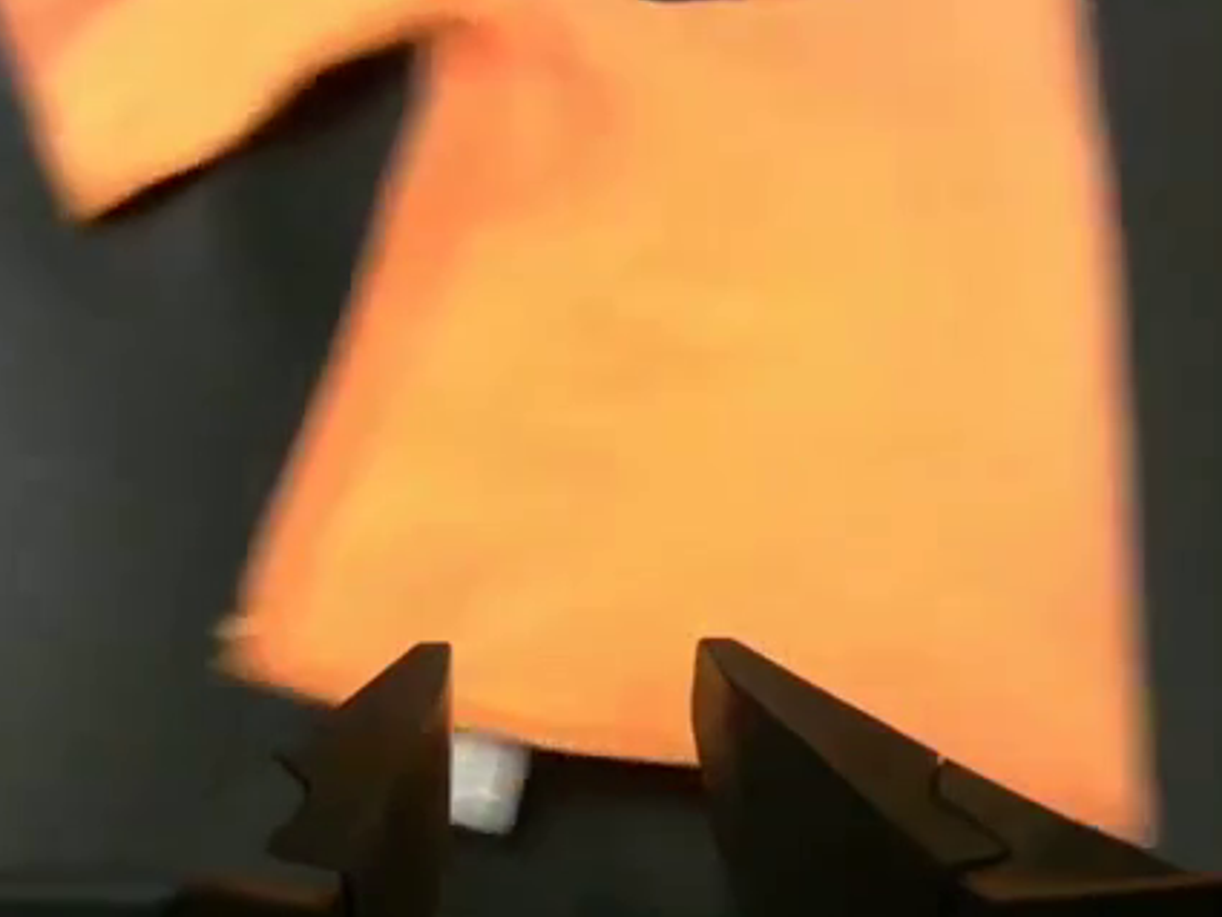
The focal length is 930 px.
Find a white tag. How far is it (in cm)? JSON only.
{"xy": [484, 780], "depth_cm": 17.6}
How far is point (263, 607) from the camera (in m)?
0.209
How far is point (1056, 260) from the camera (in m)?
0.204
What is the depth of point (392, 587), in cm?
20.1
